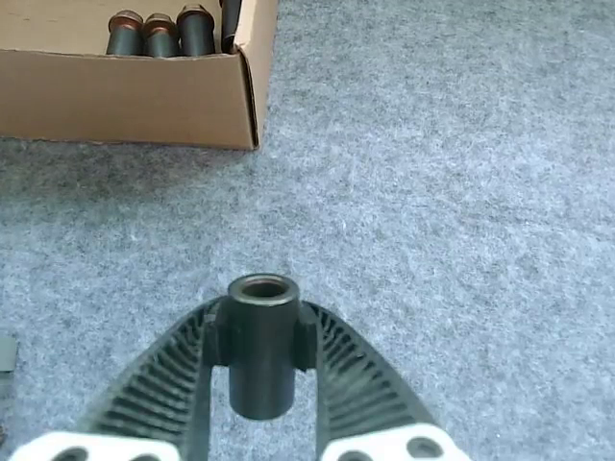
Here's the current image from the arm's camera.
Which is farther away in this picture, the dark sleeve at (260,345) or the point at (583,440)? The point at (583,440).
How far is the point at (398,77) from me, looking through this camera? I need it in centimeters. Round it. About 23 centimeters.
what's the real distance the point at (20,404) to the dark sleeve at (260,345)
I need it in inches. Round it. About 5 inches.
